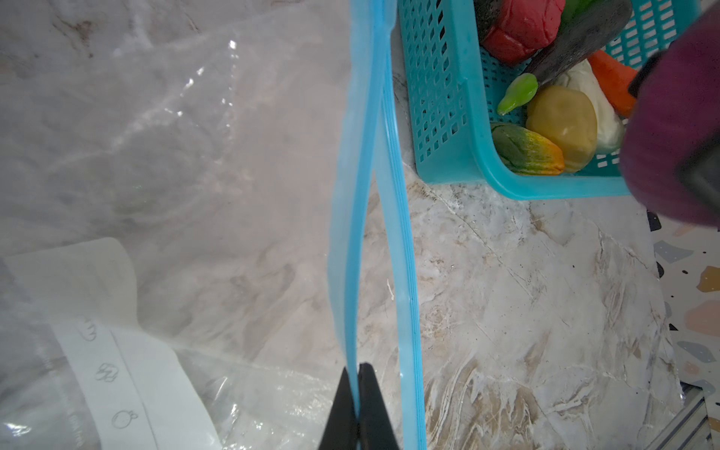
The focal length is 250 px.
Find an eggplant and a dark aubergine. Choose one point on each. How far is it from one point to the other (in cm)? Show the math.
Eggplant: at (518, 93), depth ≈ 27.3 cm
Dark aubergine: at (580, 38), depth ≈ 25.9 cm
Gap across the image ≈ 7.0 cm
Depth gap = 27.3 - 25.9 = 1.4 cm
Distance = √(gap across the image² + depth gap²) = √(7.0² + 1.4²) = 7.1 cm
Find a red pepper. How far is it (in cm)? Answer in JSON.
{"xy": [522, 23], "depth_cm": 25.4}
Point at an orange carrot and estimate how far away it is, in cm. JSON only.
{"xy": [611, 81], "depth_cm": 30.0}
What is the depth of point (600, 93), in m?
0.297
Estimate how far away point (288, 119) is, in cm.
20.5
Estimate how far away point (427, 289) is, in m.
0.243
